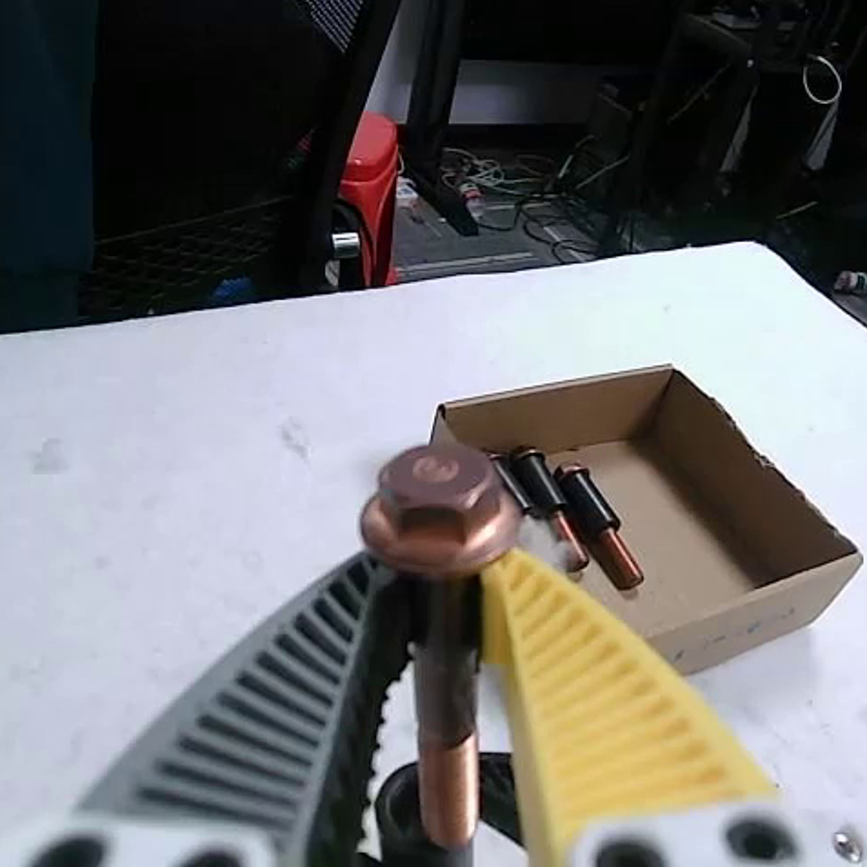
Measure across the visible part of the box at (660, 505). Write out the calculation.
True span ≈ 16.5 cm
Edge pixels: (540, 387), (789, 631)
Span in pixels = √((789 − 540)² + (631 − 387)²) = 349 px
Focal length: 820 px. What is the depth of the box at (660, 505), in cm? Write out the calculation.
Distance = focal length × true span / span in pixels = 820 × 16.5 / 349 = 38.8 cm
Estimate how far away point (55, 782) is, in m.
0.28
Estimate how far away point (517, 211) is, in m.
2.24
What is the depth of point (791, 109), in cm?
205.4
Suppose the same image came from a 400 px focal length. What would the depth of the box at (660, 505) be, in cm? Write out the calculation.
Distance = focal length × true span / span in pixels = 400 × 16.5 / 349 = 18.9 cm
